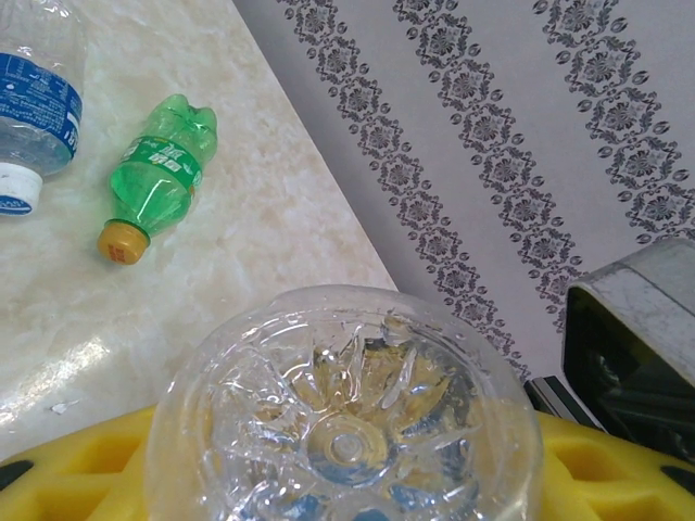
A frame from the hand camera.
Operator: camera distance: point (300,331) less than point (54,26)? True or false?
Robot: true
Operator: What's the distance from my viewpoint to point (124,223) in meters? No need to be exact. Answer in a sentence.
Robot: Point (124,223) appears at a camera distance of 0.29 meters.
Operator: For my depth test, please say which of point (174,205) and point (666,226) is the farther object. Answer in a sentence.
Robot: Comparing point (174,205) with point (666,226), the object at greater depth is point (666,226).
